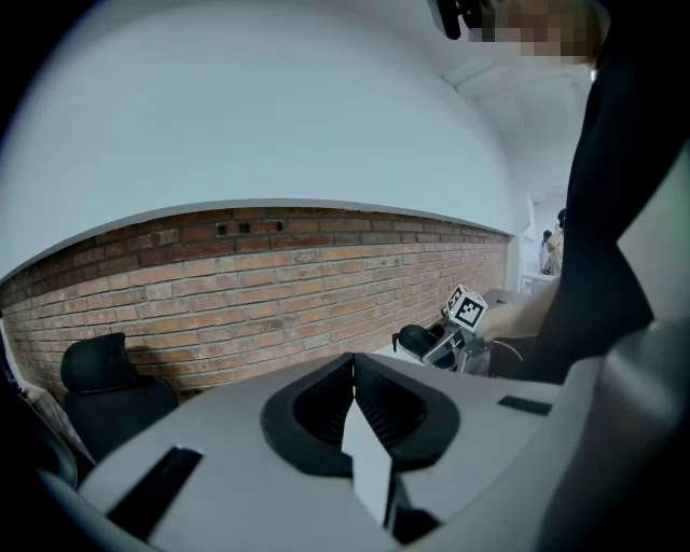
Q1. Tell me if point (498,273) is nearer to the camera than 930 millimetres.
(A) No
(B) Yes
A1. (A)

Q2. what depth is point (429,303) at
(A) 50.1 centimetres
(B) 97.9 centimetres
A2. (B)

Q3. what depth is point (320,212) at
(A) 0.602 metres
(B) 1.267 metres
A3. (A)

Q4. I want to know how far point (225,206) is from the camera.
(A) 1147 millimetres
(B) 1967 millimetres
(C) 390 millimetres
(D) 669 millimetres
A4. (C)

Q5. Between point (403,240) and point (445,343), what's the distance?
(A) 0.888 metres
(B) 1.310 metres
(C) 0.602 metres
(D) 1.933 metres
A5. (C)

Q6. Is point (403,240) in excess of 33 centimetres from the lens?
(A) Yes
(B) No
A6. (A)

